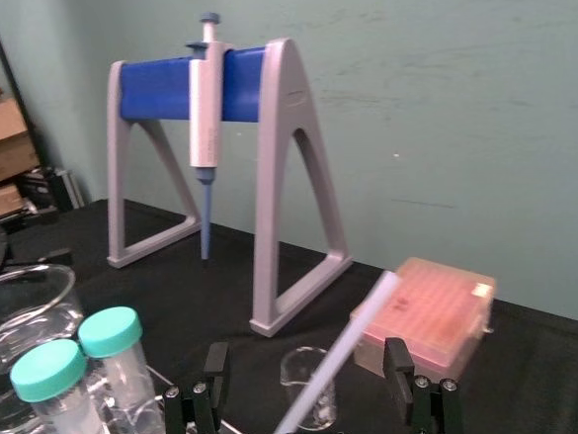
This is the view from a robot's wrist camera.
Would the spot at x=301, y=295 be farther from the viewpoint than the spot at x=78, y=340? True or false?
True.
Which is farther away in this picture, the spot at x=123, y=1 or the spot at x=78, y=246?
spot at x=123, y=1
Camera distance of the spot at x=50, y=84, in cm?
143.9
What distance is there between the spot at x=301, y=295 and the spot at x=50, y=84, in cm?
148.2
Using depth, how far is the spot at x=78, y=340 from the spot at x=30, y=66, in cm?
162.0
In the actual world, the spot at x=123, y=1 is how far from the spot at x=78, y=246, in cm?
72.0
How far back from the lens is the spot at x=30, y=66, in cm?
149.5
